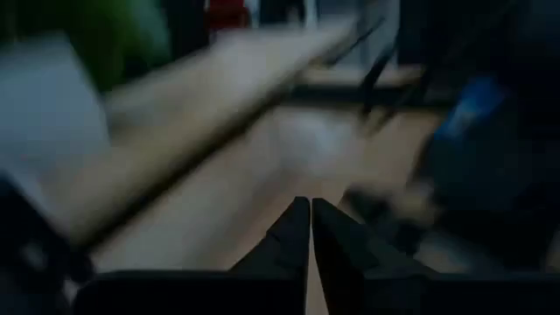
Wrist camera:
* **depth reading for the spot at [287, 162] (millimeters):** 436
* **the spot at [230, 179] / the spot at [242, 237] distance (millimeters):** 123
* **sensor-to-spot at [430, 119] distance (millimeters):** 452
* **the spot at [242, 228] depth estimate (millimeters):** 335
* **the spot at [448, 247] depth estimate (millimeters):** 179
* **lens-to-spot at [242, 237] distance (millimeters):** 323
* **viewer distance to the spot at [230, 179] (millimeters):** 427
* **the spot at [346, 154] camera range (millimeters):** 421
